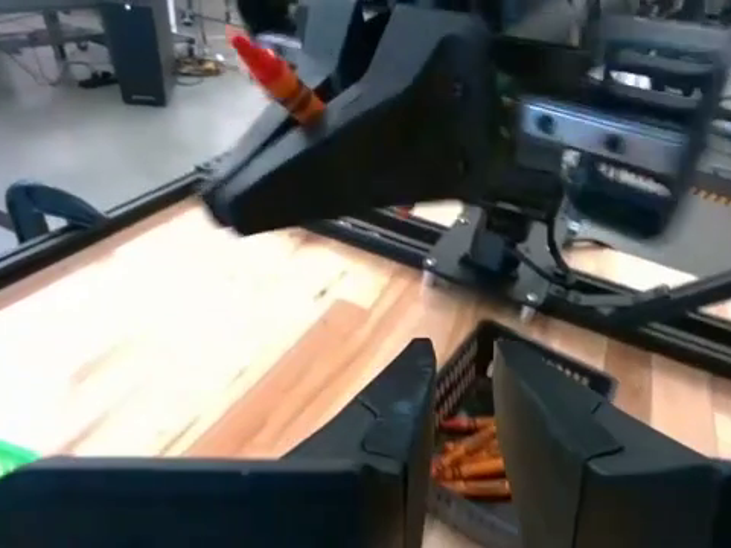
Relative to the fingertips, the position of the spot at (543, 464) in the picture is lower.
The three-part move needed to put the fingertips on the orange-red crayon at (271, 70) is 47 mm to the left, 62 mm up and 32 mm forward.
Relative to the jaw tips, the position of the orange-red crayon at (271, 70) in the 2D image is higher.
